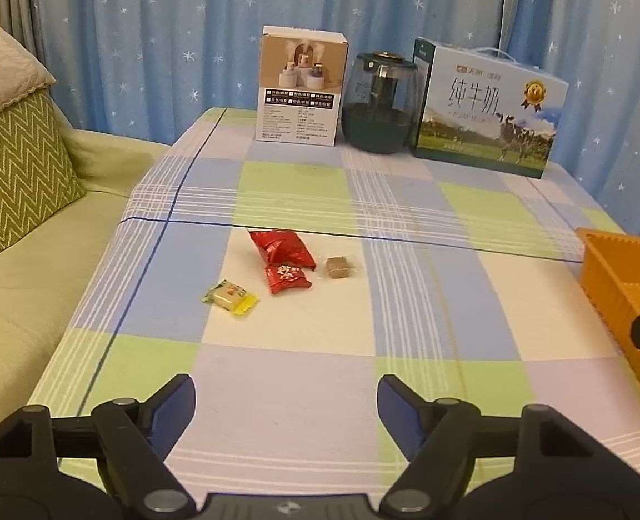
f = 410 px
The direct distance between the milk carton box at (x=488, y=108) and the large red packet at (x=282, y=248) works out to 48.6 cm.
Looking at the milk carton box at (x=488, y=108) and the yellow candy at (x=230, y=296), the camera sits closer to the yellow candy.
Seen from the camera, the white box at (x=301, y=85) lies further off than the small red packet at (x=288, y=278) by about 23.5 cm.
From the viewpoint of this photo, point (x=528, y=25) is 75.2 cm away.
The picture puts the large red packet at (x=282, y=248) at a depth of 39.9 cm.
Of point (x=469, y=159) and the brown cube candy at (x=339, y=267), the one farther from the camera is point (x=469, y=159).
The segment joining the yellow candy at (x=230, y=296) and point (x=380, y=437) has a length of 17.5 cm.
